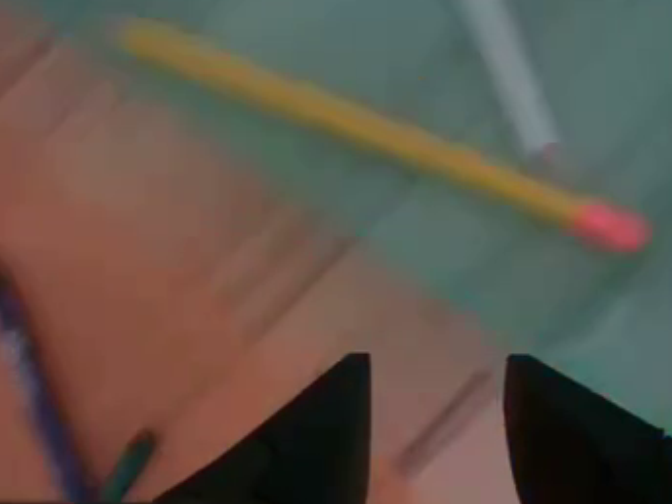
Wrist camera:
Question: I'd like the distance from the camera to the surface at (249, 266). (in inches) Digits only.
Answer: 8.0

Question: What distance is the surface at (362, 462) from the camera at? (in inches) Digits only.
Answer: 3.5

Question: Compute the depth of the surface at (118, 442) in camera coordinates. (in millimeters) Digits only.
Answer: 203

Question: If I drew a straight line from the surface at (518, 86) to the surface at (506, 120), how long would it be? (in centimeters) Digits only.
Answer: 1.1

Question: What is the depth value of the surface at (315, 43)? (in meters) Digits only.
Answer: 0.203

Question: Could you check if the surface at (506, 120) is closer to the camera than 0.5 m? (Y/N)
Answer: Y

